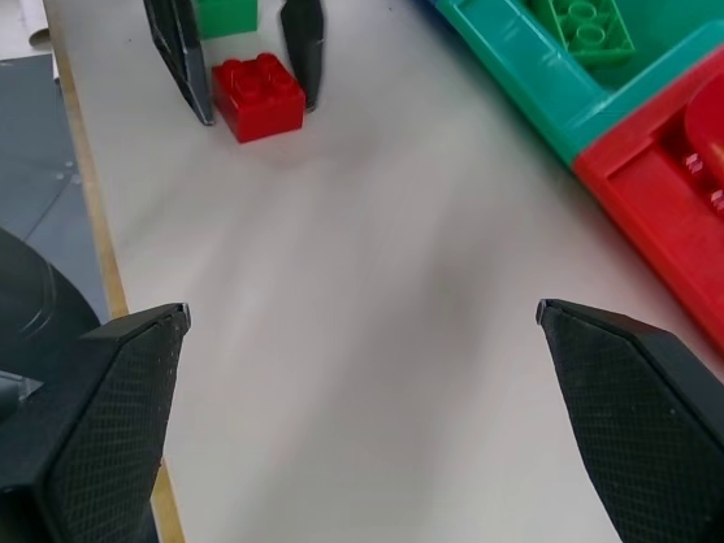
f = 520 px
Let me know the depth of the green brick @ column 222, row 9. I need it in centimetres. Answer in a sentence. From where the picture was taken, the green brick @ column 222, row 9 is about 25.1 cm away.
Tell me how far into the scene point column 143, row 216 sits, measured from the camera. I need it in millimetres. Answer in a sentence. Looking through the camera, point column 143, row 216 is about 208 mm away.
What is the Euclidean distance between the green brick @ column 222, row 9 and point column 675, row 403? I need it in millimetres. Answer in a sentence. The straight-line distance between the green brick @ column 222, row 9 and point column 675, row 403 is 260 mm.
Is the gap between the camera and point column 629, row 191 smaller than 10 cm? No
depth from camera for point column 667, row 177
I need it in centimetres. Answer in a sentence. Point column 667, row 177 appears at a camera distance of 20.6 cm.
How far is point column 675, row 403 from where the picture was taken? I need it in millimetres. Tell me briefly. The depth of point column 675, row 403 is 66 mm.
